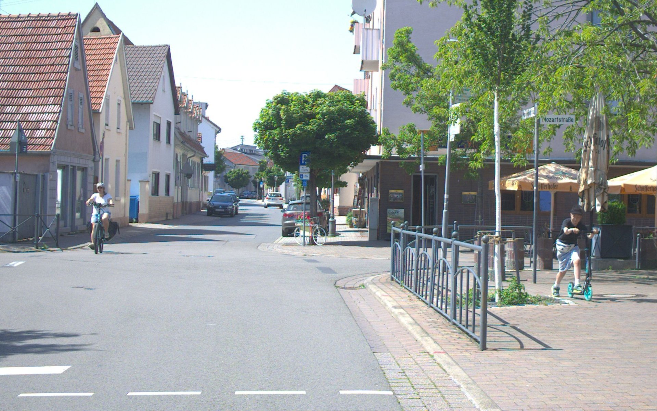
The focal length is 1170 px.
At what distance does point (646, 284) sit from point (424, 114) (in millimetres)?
21381

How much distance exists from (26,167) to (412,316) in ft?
86.1

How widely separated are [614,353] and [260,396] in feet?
11.9

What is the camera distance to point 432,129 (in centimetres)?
3968

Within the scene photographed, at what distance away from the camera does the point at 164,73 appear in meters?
59.1

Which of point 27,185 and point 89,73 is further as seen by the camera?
point 89,73

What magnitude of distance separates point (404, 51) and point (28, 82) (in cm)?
1306

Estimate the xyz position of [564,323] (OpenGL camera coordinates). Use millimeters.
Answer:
(2672, -1358, -13153)

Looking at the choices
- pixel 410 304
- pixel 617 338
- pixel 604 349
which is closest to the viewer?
pixel 604 349

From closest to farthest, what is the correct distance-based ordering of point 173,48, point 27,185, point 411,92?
point 27,185, point 411,92, point 173,48

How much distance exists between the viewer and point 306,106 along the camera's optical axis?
37687 mm

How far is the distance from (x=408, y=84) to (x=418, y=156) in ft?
9.32

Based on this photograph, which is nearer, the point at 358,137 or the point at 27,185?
the point at 27,185

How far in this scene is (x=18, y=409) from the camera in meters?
7.98

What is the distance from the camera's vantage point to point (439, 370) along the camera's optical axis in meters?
9.79

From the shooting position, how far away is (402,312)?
1476 centimetres

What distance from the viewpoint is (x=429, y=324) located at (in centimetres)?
1318

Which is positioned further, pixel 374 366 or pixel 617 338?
pixel 617 338

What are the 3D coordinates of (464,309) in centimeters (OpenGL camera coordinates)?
(175, -137, -1488)

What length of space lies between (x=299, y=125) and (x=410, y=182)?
5.14 m

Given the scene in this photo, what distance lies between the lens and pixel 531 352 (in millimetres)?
10694

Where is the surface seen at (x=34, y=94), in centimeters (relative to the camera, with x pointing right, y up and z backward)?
(-972, 352, -3908)

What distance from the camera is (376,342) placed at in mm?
11679
